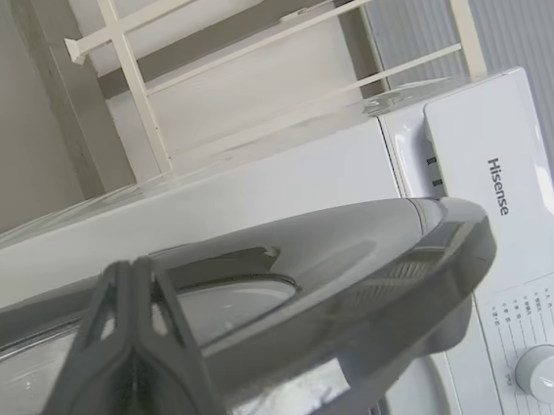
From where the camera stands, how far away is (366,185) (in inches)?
18.06

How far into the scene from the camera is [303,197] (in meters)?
0.460

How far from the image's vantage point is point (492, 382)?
1.626 ft

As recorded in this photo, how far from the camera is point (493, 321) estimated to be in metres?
0.481
